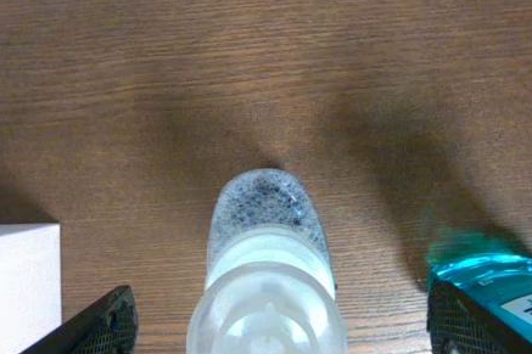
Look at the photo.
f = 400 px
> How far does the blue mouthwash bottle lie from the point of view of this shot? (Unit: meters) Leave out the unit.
0.071
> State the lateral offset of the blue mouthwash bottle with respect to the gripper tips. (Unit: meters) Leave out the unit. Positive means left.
-0.042
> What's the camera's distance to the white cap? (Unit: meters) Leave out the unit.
0.082
